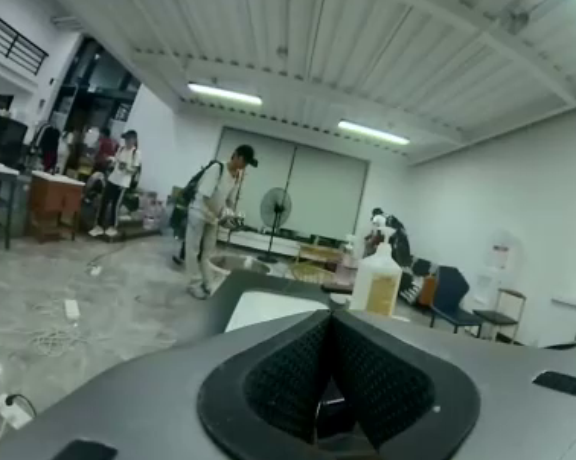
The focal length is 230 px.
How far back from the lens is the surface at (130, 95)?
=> 4.31m.
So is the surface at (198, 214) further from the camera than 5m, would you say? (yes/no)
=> No.
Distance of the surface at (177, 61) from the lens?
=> 2.73m.
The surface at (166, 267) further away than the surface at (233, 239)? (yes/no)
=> No.
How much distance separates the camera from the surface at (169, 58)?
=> 2.83m.
